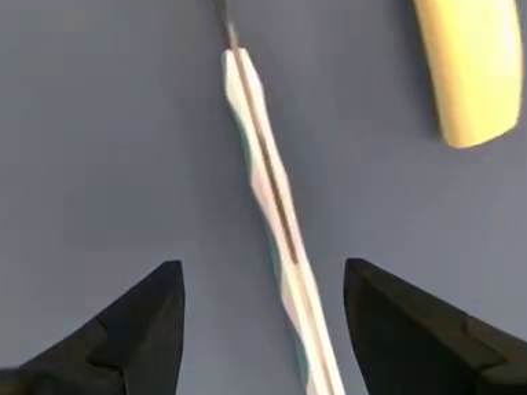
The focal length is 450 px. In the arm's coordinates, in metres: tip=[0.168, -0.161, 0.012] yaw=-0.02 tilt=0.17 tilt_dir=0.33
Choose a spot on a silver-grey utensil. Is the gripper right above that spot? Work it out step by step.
Silver-grey utensil: pixel (280, 241)
Spot straight below the gripper: (241, 252)
Gap right in the image ≈ 0.011 m
Gap up in the image ≈ 0.003 m
Image right, in the arm's axes = (cos(yaw), sin(yaw)) = (cos(-0.02), sin(-0.02)) = (1.000, -0.020)
Image up, in the arm's axes = (-sin(yaw), cos(yaw)) = (0.020, 1.000)
Move = gap right * image right + gap up * image up = 0.011 * (1.000, -0.020) + 0.003 * (0.020, 1.000) = (0.011, 0.003) m
Goal = tip + move = (0.168, -0.161) + (0.011, 0.003) = (0.179, -0.158) m
Length of the move = sqrt(0.011^2 + 0.003^2) = 0.011 m
Lined up (within 0.02 m)? 0.011 < 0.02, so yes
